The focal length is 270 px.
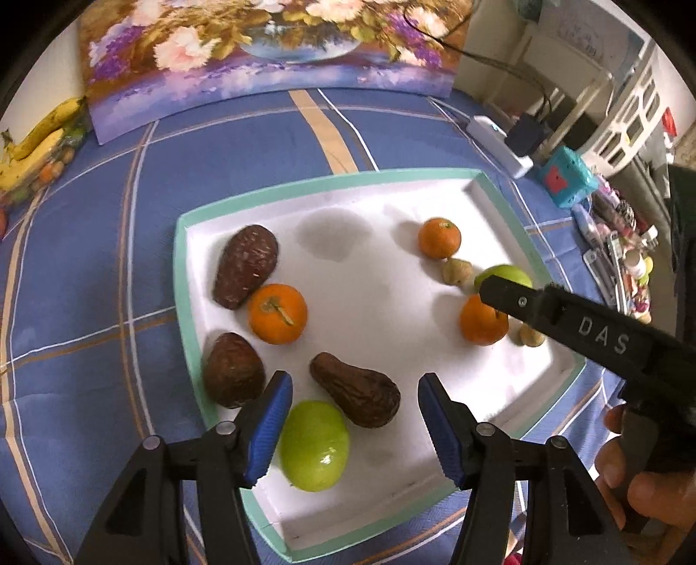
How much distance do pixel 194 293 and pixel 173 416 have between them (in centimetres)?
8.4

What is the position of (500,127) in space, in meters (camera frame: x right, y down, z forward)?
(0.306, -0.369, 0.398)

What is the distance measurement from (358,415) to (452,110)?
49.5 centimetres

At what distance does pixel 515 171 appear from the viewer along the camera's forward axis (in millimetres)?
311

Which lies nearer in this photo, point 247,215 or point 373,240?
point 247,215

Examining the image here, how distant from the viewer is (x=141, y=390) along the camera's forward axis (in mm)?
133

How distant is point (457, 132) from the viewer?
322 mm

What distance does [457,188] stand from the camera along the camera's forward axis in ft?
0.84

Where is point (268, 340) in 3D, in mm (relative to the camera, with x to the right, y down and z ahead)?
(-48, 20, 147)

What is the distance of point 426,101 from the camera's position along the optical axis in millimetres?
348

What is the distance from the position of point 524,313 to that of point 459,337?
0.08m

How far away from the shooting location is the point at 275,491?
131 millimetres

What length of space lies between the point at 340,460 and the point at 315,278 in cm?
12.0

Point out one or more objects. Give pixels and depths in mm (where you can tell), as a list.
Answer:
- green apple [314,444]: 117 mm
- flower painting [270,57]

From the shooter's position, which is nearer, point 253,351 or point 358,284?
point 253,351

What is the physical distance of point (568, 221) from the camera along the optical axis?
315mm

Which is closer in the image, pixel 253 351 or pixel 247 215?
pixel 253 351

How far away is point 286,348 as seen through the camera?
0.17 meters
